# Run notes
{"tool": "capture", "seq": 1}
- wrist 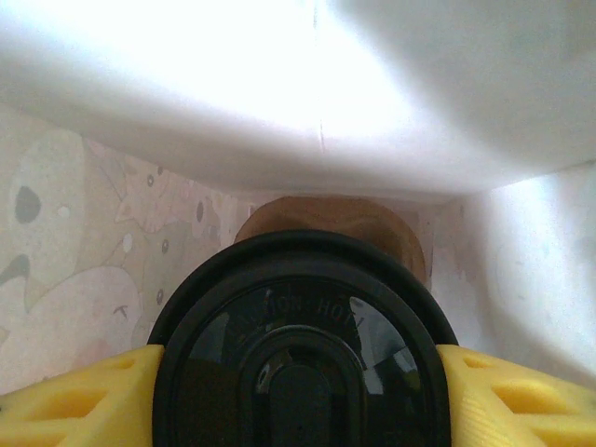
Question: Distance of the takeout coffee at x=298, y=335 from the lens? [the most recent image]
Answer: 8.4 centimeters.

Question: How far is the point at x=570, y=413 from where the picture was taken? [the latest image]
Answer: 6.4 centimeters.

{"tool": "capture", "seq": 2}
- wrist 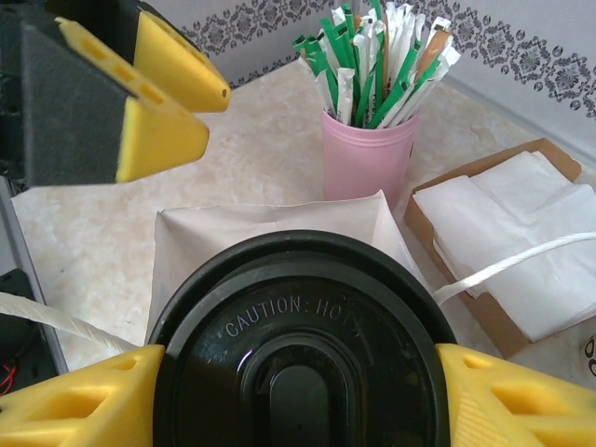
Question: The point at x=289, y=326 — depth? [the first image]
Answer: 8.4 centimeters.

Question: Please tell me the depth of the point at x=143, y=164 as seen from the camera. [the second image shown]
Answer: 14.2 centimeters.

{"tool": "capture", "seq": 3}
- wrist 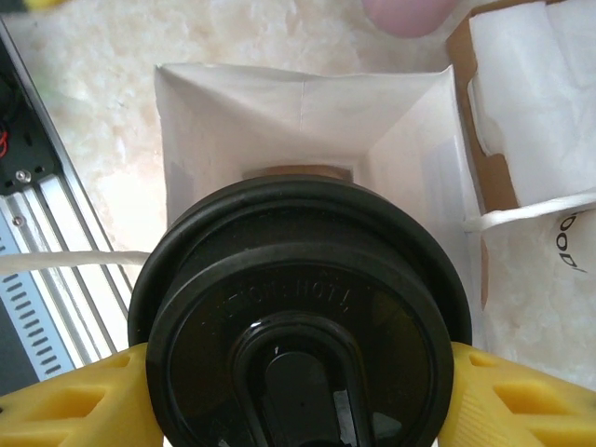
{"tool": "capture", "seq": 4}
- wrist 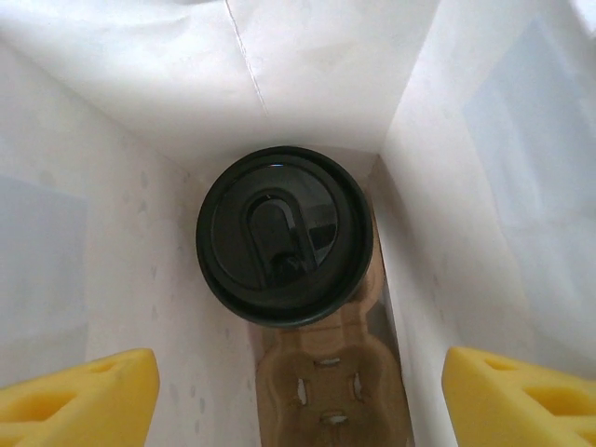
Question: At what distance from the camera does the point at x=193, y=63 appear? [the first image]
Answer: 6.9 centimeters.

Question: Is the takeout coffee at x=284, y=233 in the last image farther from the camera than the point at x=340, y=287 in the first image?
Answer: Yes.

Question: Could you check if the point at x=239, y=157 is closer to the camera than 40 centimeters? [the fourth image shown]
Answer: Yes.

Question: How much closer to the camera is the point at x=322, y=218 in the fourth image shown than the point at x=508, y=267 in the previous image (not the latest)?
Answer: 23.9 centimeters.

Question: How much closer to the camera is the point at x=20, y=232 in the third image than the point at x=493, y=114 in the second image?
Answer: 19.9 centimeters.

